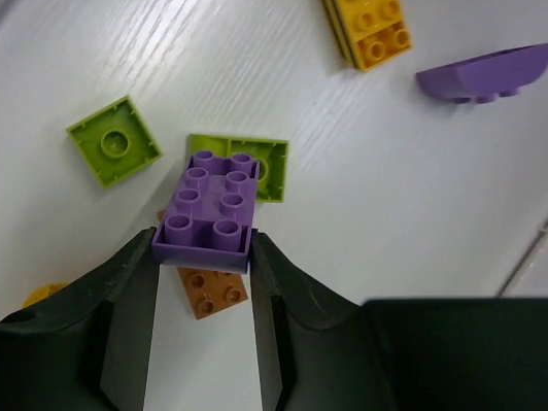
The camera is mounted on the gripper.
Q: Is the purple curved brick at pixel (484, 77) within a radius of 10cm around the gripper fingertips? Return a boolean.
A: False
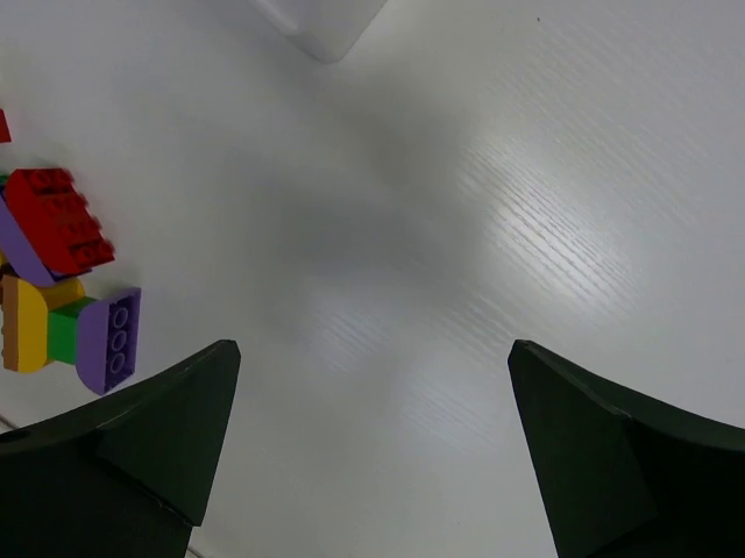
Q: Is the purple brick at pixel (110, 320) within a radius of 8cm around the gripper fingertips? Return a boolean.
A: False
